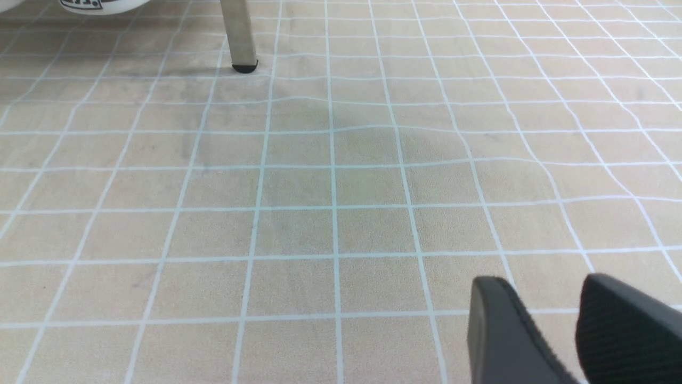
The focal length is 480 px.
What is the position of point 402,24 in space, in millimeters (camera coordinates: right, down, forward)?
(62, -175, 495)

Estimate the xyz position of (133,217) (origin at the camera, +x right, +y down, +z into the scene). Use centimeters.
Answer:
(-12.4, 1.3, 28.8)

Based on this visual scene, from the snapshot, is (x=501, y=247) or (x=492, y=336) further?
(x=501, y=247)

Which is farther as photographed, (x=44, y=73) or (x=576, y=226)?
(x=44, y=73)

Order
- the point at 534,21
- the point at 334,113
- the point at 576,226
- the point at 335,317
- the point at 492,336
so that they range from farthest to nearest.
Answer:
the point at 534,21, the point at 334,113, the point at 576,226, the point at 335,317, the point at 492,336

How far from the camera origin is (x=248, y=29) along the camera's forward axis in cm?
39.1

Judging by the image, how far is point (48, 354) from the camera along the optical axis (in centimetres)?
22.3

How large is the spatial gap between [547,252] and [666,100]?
0.223 m

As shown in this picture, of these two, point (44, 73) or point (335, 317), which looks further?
point (44, 73)

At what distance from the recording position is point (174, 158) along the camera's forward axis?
330mm

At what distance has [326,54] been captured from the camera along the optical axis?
444mm

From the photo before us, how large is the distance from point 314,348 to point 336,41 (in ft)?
1.058

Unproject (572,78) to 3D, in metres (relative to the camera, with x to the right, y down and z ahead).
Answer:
(0.199, -0.101, 0.417)

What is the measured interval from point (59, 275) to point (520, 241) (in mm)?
252

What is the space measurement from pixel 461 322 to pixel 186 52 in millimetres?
345

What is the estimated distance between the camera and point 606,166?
329 millimetres

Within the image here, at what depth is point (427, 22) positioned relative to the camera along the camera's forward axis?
50.0 cm

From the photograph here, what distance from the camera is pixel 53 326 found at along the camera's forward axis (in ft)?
0.766

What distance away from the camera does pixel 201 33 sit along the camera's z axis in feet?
1.539

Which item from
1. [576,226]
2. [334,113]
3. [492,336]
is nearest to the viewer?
[492,336]

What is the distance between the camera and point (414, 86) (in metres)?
0.404

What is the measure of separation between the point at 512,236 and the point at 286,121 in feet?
0.598

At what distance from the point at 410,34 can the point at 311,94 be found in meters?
0.146
